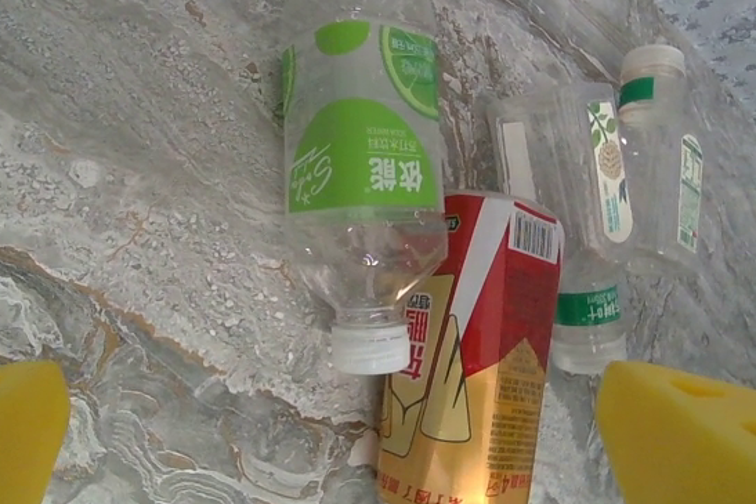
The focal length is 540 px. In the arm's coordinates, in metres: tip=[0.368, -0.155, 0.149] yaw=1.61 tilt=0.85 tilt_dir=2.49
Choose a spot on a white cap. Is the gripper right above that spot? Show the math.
White cap: pixel (364, 350)
Spot straight below the gripper: (120, 332)
Offset right in the picture ≈ 0.082 m
Offset up in the picture ≈ -0.008 m
Picture right, in the arm's axes = (cos(yaw), sin(yaw)) = (cos(1.61), sin(1.61)) = (-0.039, 0.999)
Picture up, in the arm's axes = (-sin(yaw), cos(yaw)) = (-0.999, -0.039)
Move = offset right × picture right + offset up × picture up = 0.082 × (-0.039, 0.999) + (-0.008) × (-0.999, -0.039) = (0.005, 0.082) m
New position = tip + move = (0.368, -0.155) + (0.005, 0.082) = (0.373, -0.073) m
Length of the move = √(0.005² + 0.082²) = 0.082 m
Lined up (within 0.02 m)? 0.082 ≥ 0.02, so no
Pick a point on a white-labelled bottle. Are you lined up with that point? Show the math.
White-labelled bottle: pixel (662, 145)
Spot straight below the gripper: (120, 332)
Offset right in the picture ≈ 0.322 m
Offset up in the picture ≈ 0.105 m
Picture right, in the arm's axes = (cos(yaw), sin(yaw)) = (cos(1.61), sin(1.61)) = (-0.039, 0.999)
Picture up, in the arm's axes = (-sin(yaw), cos(yaw)) = (-0.999, -0.039)
Move = offset right × picture right + offset up × picture up = 0.322 × (-0.039, 0.999) + 0.105 × (-0.999, -0.039) = (-0.117, 0.318) m
New position = tip + move = (0.368, -0.155) + (-0.117, 0.318) = (0.251, 0.163) m
Length of the move = √((-0.117)² + 0.318²) = 0.339 m
Lined up (within 0.02 m)? 0.339 ≥ 0.02, so no
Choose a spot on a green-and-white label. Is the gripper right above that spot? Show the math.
Green-and-white label: pixel (693, 156)
Spot straight below the gripper: (120, 332)
Offset right in the picture ≈ 0.340 m
Offset up in the picture ≈ 0.099 m
Picture right, in the arm's axes = (cos(yaw), sin(yaw)) = (cos(1.61), sin(1.61)) = (-0.039, 0.999)
Picture up, in the arm's axes = (-sin(yaw), cos(yaw)) = (-0.999, -0.039)
Move = offset right × picture right + offset up × picture up = 0.340 × (-0.039, 0.999) + 0.099 × (-0.999, -0.039) = (-0.112, 0.336) m
New position = tip + move = (0.368, -0.155) + (-0.112, 0.336) = (0.256, 0.181) m
Length of the move = √((-0.112)² + 0.336²) = 0.354 m
Lined up (within 0.02 m)? 0.354 ≥ 0.02, so no
